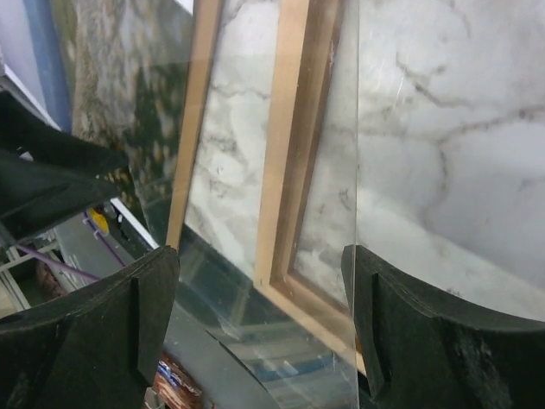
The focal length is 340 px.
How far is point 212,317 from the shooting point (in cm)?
37.8

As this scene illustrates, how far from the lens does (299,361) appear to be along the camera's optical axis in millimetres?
294

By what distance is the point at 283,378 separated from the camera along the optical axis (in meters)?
0.324

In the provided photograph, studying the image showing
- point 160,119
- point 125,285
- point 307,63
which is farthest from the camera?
point 160,119

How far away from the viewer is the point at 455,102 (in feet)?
0.424

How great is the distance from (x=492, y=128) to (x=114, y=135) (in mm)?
333

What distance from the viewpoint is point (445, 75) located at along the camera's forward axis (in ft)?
0.419

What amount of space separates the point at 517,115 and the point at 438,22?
0.144 ft

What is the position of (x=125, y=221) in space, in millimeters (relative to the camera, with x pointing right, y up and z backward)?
(-190, -22, -438)

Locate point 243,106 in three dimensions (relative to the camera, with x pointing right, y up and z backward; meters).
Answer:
(-0.018, 0.060, -0.209)

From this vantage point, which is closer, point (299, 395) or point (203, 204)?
point (203, 204)

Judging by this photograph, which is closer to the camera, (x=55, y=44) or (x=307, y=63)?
(x=307, y=63)

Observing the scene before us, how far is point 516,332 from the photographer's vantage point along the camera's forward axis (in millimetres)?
43

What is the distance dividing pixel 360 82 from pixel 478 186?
0.067 m

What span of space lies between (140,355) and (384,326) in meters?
0.074

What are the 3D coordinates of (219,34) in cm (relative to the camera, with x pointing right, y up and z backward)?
(-3.1, 9.9, -19.7)

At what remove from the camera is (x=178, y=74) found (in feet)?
0.751

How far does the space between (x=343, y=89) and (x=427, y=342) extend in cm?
12.2

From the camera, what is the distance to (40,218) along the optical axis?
259 mm

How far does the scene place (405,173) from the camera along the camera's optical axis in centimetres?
15.5

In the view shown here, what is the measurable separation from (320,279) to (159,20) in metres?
0.201

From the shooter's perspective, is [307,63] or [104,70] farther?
[104,70]

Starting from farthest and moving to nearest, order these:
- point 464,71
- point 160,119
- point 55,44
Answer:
point 55,44 → point 160,119 → point 464,71
